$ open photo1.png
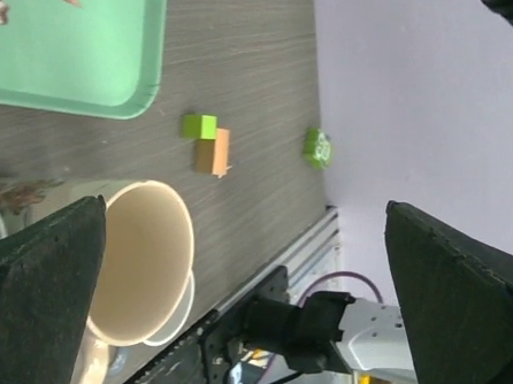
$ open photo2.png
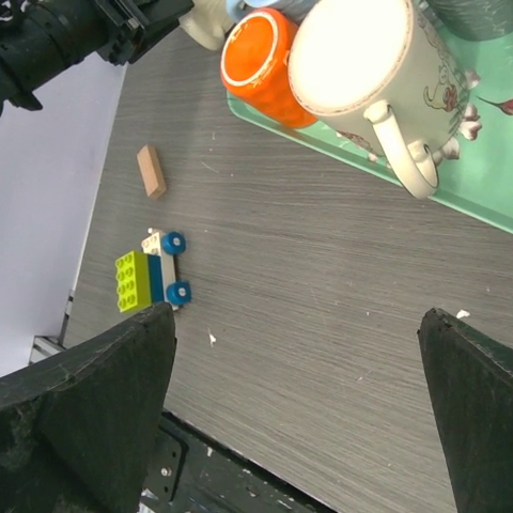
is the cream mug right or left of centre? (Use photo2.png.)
Right
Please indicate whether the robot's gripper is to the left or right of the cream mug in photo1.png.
Right
